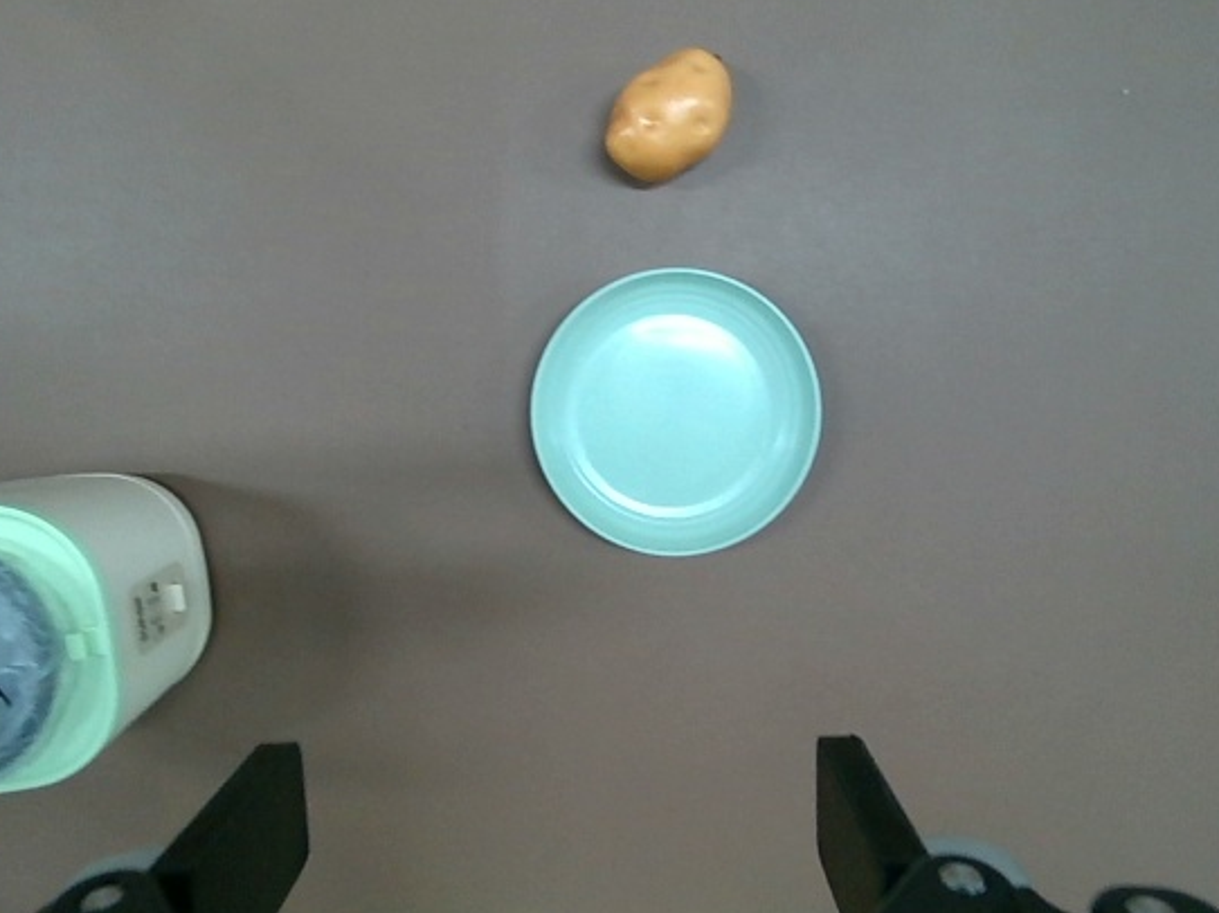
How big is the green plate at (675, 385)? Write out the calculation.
Physical size ~ 19.8 cm
Edges: (531, 411), (819, 411)
Apparent size = 819 - 531 = 288 px
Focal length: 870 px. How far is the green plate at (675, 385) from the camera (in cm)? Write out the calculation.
Depth = focal length * physical size / apparent size = 870 * 19.8 / 288 = 59.8 cm
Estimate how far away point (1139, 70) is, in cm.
60.1
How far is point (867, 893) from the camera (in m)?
0.108
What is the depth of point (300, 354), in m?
0.608
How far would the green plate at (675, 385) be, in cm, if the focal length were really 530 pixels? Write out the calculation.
Depth = focal length * physical size / apparent size = 530 * 19.8 / 288 = 36.4 cm
